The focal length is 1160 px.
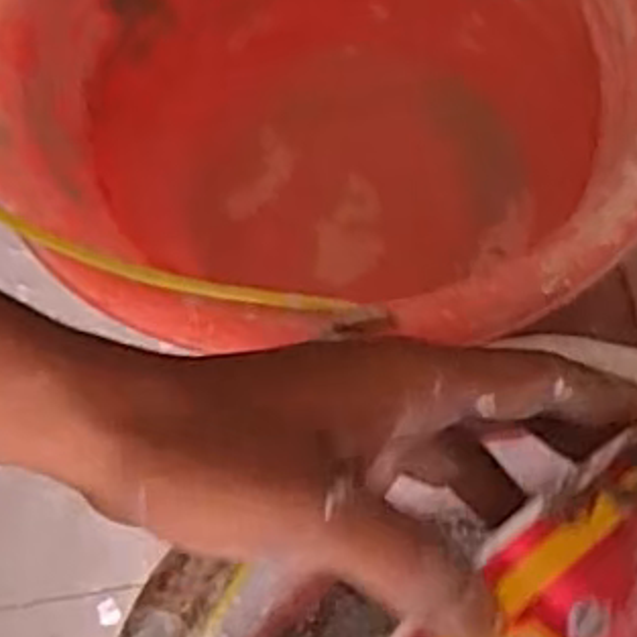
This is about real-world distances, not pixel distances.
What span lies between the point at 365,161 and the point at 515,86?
0.374ft

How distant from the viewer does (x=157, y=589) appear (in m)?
0.373

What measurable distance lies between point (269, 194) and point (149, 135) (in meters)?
0.069

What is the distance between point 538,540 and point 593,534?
0.045 ft

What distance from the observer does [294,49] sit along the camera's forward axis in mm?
616

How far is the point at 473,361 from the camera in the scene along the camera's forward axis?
12.50 inches

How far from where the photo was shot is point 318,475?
27.5cm

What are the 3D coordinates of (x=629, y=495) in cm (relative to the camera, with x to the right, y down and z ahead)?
(7.6, 4.3, 28.3)

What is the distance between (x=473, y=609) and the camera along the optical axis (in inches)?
10.39

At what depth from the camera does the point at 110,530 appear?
0.587 metres

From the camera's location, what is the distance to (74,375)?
0.990ft

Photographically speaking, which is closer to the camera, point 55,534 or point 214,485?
point 214,485

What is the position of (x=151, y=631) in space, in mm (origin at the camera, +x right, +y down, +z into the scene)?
(-53, 99, 368)

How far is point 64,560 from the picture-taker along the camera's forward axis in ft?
1.902

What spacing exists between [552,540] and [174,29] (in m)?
0.385

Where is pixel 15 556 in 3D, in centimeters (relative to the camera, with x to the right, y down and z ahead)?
(-15.2, 11.9, 58.2)

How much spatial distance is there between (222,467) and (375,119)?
394mm

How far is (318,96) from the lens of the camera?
2.079 feet

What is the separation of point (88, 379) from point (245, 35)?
1.128ft
